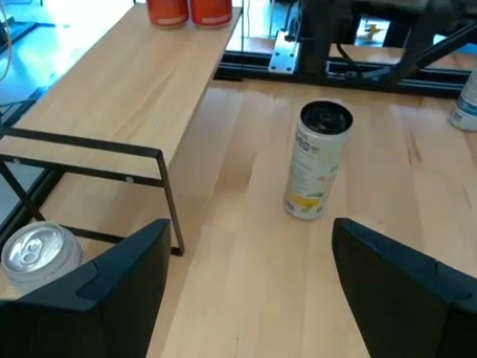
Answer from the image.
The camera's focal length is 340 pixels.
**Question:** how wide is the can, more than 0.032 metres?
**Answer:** Yes

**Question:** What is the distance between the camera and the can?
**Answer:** 0.367 metres

